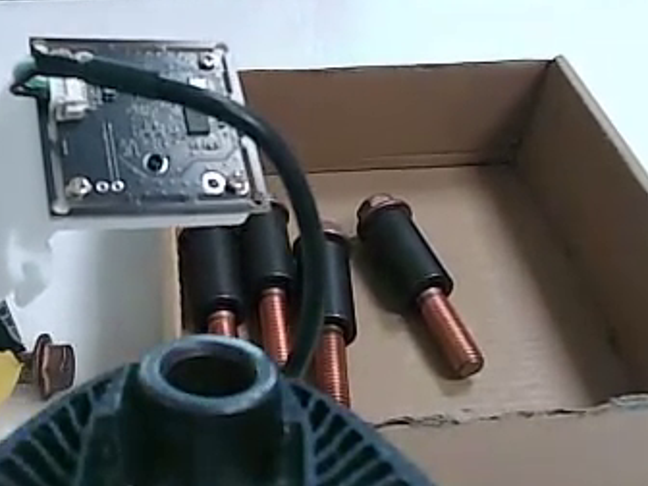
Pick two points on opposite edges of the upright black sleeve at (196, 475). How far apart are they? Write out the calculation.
Actual size ~ 2.0 cm
Edges: (130, 470), (273, 481)
Size in pixels = sqrt((273 - 130)**2 + (481 - 470)**2) = 143 px
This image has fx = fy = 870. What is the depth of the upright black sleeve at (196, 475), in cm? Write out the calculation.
Distance from the camera = focal length * actual size / size in pixels = 870 * 2.0 / 143 = 12.2 cm
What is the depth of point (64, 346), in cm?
26.6
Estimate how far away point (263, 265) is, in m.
0.282
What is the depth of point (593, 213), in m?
0.292
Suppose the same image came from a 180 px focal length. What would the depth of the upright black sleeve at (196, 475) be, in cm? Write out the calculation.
Distance from the camera = focal length * actual size / size in pixels = 180 * 2.0 / 143 = 2.5 cm
